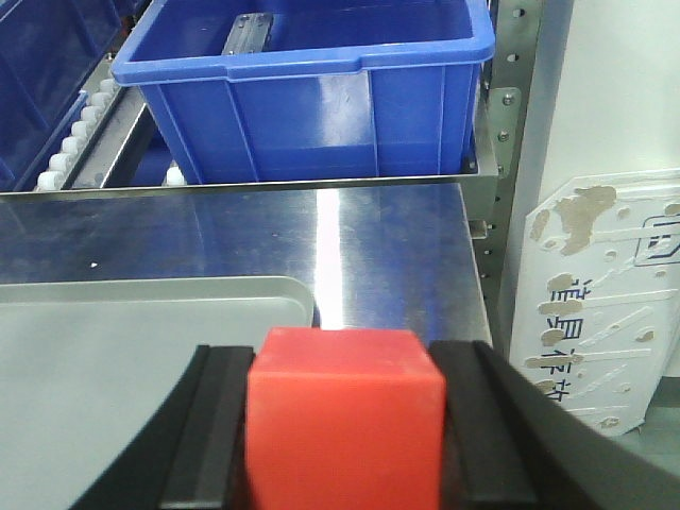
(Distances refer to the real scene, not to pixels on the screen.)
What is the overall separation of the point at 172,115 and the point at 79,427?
295mm

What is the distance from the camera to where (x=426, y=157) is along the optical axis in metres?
0.544

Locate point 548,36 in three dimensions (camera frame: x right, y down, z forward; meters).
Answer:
(0.326, -0.314, 0.830)

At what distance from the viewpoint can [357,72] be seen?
474mm

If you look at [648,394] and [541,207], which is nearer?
[541,207]

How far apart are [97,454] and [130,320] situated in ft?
0.364

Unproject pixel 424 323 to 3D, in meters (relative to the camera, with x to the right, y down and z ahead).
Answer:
(0.063, 0.065, 0.394)

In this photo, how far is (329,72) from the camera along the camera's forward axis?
0.474 metres

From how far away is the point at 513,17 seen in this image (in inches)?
25.91

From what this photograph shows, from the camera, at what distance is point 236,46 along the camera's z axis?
742 millimetres

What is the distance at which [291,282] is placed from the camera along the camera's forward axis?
425 mm

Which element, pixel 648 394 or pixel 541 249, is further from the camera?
pixel 648 394

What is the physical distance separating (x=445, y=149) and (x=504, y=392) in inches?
18.41

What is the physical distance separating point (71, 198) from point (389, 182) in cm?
35.0

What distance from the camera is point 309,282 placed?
443 mm

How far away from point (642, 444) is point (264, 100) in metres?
1.280

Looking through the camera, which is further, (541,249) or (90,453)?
(541,249)

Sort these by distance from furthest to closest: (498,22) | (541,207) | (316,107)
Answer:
(541,207) > (498,22) > (316,107)

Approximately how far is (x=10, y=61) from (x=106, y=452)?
511 millimetres

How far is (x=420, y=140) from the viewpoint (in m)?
0.528

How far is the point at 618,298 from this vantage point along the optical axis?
910 mm

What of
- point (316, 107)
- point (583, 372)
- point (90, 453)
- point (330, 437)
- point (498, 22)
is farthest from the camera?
point (583, 372)

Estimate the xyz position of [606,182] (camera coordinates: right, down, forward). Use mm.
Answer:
(384, -79, 765)
